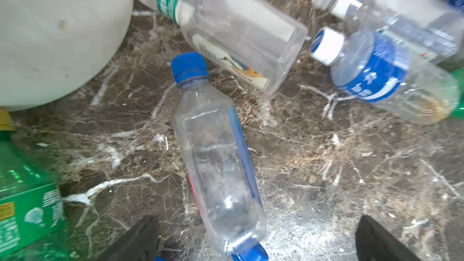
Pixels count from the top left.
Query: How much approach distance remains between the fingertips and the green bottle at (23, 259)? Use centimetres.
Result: 2 centimetres.
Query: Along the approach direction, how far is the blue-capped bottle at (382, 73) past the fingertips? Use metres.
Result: 0.13 metres.
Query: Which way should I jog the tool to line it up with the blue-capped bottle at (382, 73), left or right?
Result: Right.
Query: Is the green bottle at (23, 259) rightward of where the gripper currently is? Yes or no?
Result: No.
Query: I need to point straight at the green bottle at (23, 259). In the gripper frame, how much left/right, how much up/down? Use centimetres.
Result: 16 centimetres left / 5 centimetres down.
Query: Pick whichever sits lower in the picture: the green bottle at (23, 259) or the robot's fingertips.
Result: The green bottle at (23, 259).
